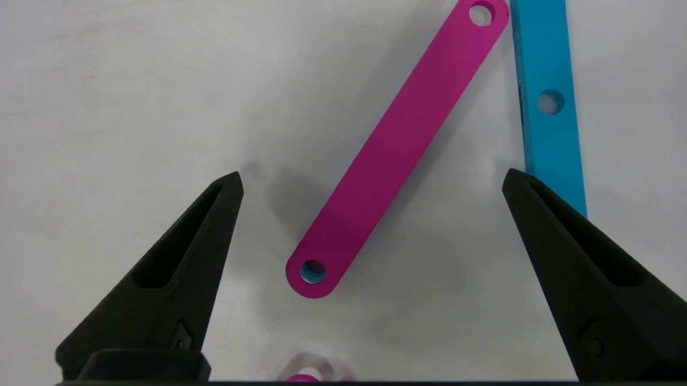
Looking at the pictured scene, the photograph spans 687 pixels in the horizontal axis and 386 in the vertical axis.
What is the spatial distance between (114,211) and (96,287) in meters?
0.031

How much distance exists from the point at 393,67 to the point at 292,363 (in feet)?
0.411

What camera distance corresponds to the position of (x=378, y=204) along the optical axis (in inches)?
4.92

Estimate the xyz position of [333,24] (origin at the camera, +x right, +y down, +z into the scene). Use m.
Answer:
(-0.005, -0.071, 0.142)

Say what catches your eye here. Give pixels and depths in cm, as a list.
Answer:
- blue strip [550, 101]: 13.4 cm
- spare pink strip [397, 145]: 12.5 cm

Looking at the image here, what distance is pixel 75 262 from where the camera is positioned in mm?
140

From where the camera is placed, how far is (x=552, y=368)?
13.6 cm

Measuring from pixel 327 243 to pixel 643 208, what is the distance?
0.125 m

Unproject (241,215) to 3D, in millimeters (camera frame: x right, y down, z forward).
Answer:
(-42, 7, 140)

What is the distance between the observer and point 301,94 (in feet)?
0.464

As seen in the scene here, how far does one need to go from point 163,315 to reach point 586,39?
0.574 feet

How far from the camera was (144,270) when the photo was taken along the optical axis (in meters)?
0.084

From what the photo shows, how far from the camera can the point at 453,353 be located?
13.7cm

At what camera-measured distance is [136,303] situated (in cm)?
7.4

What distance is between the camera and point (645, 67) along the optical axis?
0.138 metres
